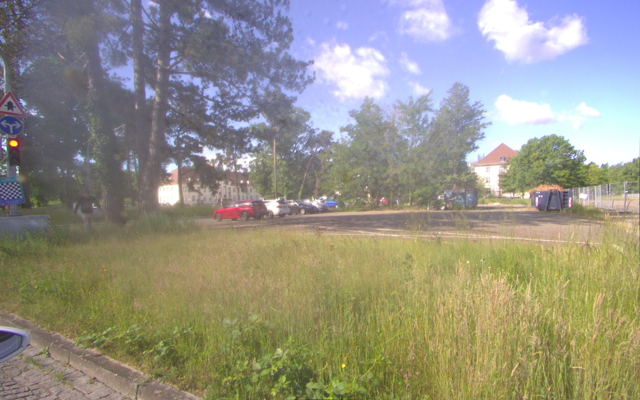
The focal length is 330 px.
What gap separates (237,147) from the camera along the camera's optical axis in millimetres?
18940

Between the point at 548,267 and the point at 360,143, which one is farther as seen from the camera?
the point at 360,143

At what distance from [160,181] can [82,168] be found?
111 feet

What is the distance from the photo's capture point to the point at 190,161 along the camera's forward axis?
132 feet

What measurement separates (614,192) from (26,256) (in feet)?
107

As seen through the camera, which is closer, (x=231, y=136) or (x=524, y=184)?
(x=231, y=136)

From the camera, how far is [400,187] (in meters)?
31.6

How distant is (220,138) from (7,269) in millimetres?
14131

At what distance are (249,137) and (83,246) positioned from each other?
10.8 metres

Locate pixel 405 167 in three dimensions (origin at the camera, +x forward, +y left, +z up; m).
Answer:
(28.85, -7.54, 3.25)

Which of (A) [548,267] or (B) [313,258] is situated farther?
(B) [313,258]

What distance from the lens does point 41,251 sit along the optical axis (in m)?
7.69

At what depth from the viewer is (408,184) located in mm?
29243

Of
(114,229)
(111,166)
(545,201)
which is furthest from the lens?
(545,201)

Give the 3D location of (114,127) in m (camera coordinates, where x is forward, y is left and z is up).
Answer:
(13.52, 8.52, 3.13)

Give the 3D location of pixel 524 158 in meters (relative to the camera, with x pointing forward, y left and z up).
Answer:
(66.22, -41.30, 9.29)

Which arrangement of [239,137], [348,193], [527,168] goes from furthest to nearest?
[527,168] → [348,193] → [239,137]

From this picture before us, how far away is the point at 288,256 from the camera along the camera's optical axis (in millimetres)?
5817

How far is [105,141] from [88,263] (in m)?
8.56

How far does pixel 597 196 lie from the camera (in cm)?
3021

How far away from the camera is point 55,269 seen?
5592 millimetres

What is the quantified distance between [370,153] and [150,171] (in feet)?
77.2

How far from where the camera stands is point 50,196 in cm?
3735
